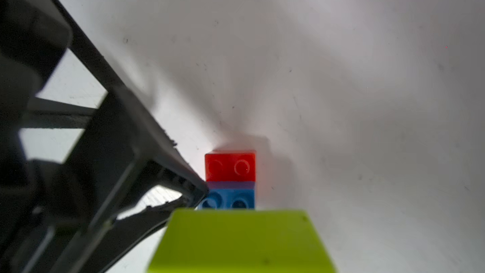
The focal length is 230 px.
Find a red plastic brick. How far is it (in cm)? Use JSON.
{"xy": [225, 166], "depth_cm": 13.3}
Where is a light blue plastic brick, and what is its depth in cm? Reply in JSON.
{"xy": [230, 195], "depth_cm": 12.3}
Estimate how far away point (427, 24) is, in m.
0.135
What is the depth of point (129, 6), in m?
0.154
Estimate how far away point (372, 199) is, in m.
0.146
